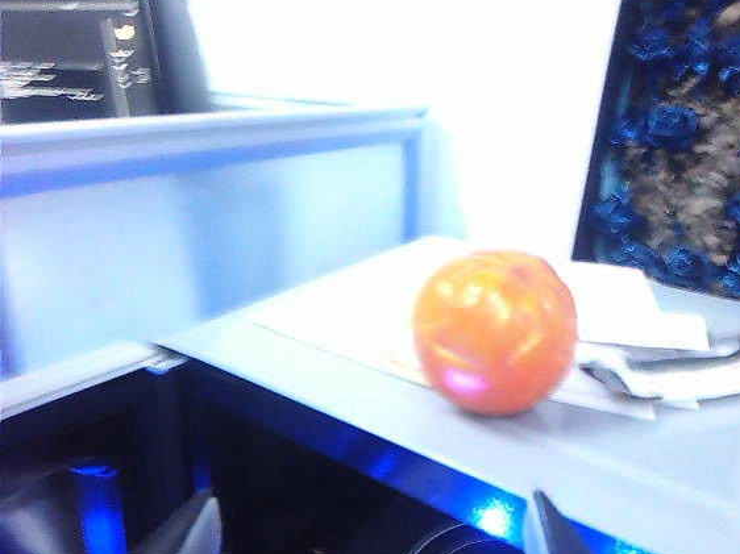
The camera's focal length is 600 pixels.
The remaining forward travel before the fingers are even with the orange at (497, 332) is 13.5 centimeters.
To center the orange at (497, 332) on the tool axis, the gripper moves 3.4 centimeters right and 7.2 centimeters down.
